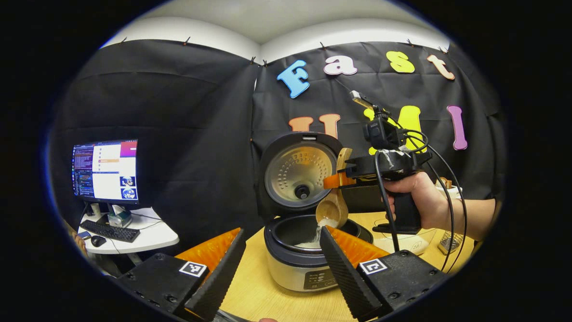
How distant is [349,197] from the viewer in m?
0.724

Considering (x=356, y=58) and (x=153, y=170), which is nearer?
(x=153, y=170)

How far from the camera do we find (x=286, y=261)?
7.35 inches

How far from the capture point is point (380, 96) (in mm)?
638

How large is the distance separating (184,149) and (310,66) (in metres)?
0.966

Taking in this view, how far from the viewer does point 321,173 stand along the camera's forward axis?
377mm

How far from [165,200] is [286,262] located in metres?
0.769

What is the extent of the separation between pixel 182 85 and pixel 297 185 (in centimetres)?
86.0

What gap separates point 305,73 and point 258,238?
3.473 feet

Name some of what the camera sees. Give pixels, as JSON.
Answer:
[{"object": "monitor", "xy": [104, 170]}, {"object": "keyboard", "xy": [110, 232]}, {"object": "small white side desk", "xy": [143, 234]}]

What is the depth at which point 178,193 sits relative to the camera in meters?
0.658

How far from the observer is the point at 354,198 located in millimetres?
713

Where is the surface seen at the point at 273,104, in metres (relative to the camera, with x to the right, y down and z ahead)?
(-0.078, -0.418, 0.945)

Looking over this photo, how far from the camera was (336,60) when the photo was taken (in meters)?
0.754

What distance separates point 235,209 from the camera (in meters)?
0.868

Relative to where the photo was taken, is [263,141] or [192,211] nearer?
[192,211]

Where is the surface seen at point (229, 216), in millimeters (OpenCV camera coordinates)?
(-347, 384, 836)

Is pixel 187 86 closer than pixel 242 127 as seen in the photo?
Yes
